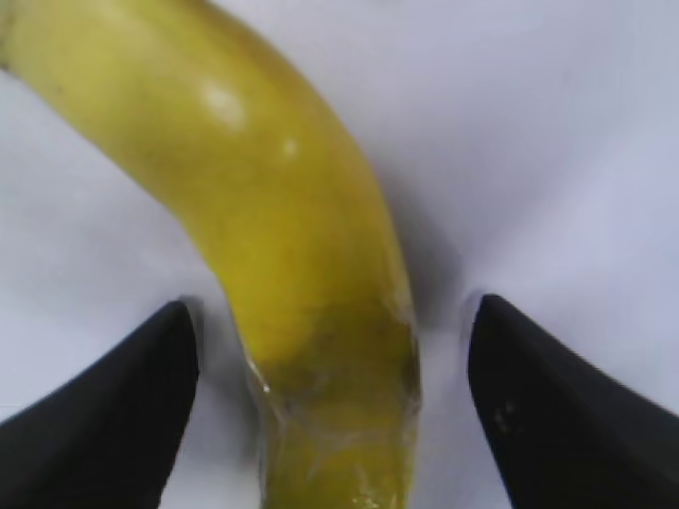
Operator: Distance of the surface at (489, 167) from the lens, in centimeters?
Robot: About 12.0 cm
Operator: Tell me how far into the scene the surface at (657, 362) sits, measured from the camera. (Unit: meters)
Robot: About 0.140 m
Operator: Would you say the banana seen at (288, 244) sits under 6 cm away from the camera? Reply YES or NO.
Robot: NO
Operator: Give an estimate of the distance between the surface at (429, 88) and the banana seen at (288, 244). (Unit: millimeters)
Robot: About 48 mm
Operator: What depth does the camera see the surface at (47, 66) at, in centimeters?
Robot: About 9.0 cm
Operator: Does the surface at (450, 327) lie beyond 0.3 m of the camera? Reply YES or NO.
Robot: NO
